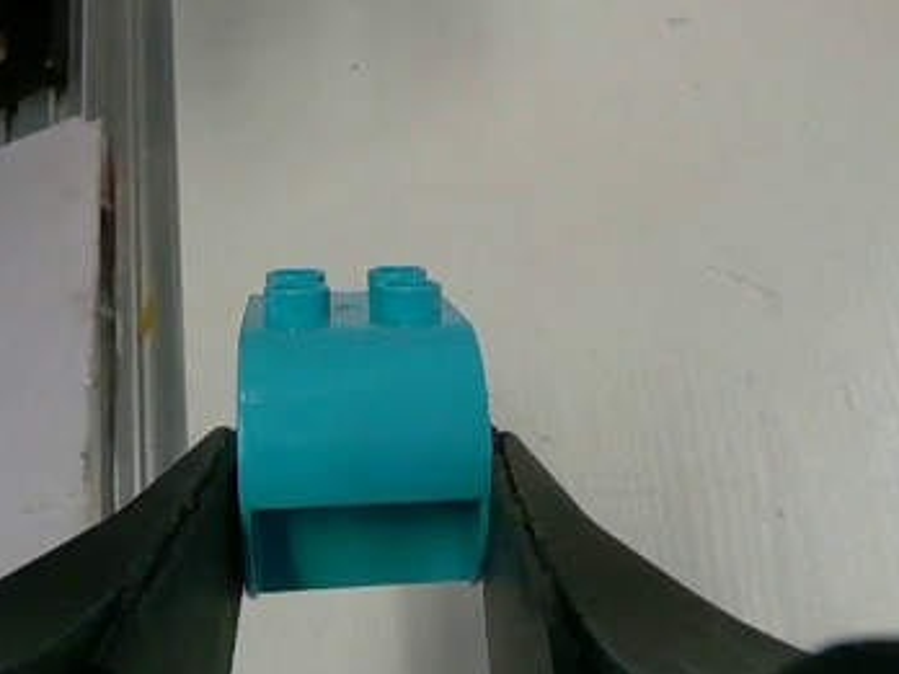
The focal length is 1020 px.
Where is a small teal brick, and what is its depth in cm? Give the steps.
Location: (362, 386)
Opposite edges: (237, 432), (490, 426)
Apparent size = sqrt((490 - 237)^2 + (432 - 426)^2) = 253 px
True size ≈ 3.2 cm
Depth = focal length * true size / apparent size = 1020 * 3.2 / 253 = 12.9 cm
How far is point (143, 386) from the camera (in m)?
0.394
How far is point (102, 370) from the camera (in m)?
0.401
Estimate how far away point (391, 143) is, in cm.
37.0
